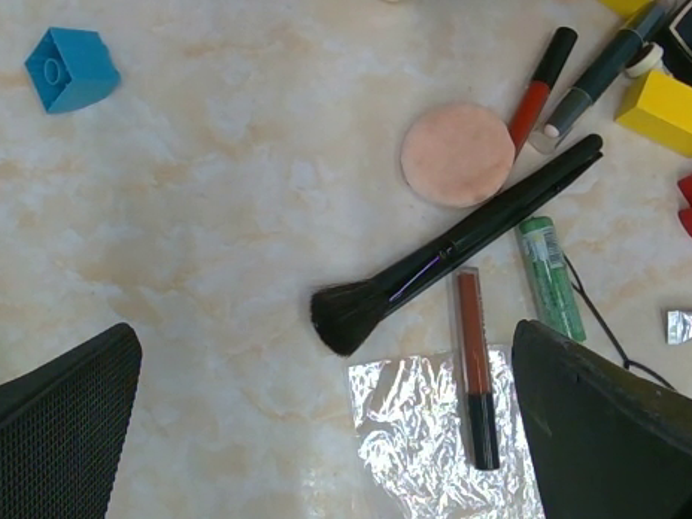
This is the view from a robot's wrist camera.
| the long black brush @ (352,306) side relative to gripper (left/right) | right |
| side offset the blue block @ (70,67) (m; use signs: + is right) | -0.126 |
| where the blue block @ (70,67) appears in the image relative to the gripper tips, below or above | above |
